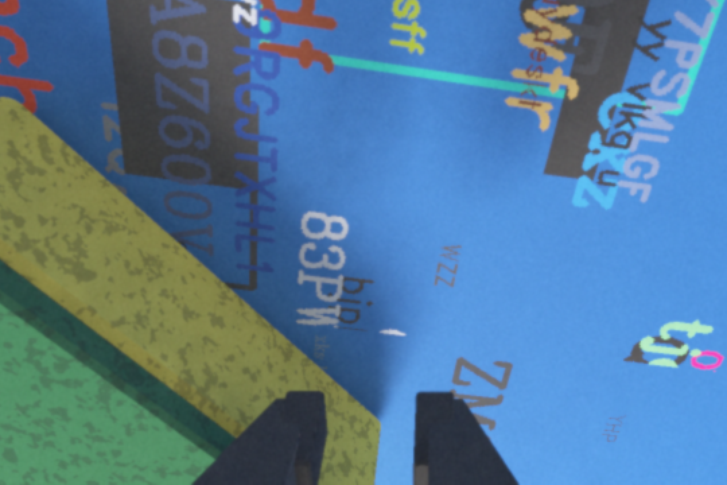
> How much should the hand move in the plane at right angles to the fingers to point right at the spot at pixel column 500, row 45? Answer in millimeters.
right 23 / up 56
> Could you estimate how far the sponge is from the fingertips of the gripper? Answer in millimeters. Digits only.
50
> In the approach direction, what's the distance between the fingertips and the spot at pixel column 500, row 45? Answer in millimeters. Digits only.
28
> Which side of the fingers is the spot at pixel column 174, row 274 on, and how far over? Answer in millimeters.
left 39
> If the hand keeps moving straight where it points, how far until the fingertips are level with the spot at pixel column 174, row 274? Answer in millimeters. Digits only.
22
